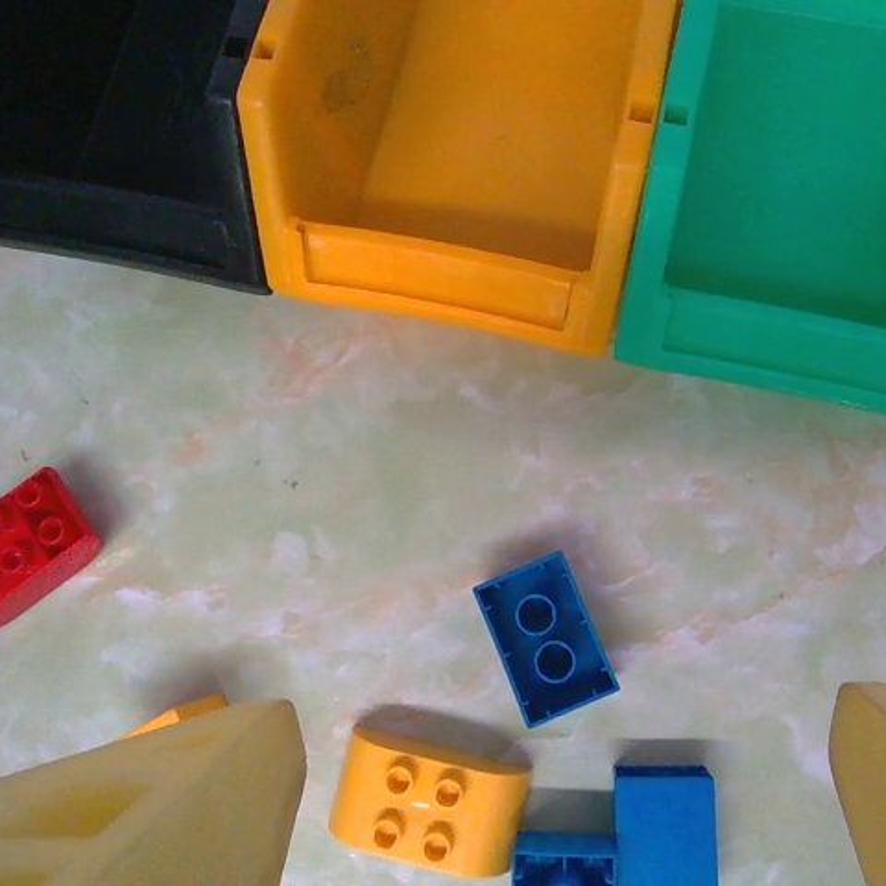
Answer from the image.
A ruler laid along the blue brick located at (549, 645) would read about 2 inches.
